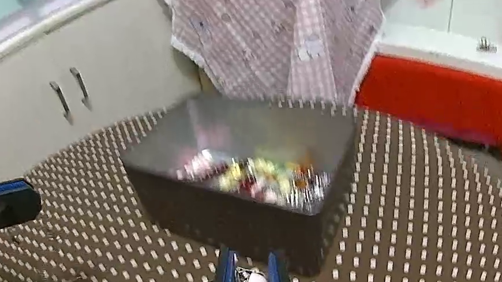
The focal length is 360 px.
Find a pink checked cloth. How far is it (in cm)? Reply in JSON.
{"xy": [277, 12], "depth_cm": 90.5}
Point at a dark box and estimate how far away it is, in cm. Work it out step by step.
Pixel: (273, 132)
Edge pixels: (220, 245), (252, 101)
Size in pixels = sqrt((252 - 220)^2 + (245 - 101)^2) = 148 px
Real size: about 11.2 cm
Distance from the camera = focal length * real size / size in pixels = 360 * 11.2 / 148 = 27.2 cm
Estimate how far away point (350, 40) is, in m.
1.14
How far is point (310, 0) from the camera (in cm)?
82.1
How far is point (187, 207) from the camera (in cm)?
23.5
